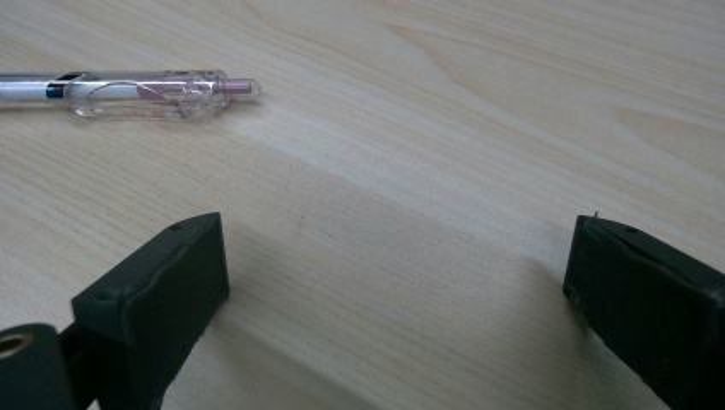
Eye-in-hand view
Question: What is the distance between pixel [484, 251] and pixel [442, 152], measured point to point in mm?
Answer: 34

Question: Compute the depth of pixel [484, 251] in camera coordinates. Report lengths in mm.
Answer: 103

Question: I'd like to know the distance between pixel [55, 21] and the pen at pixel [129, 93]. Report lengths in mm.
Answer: 67

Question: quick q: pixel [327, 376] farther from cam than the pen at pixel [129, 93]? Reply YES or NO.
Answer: NO

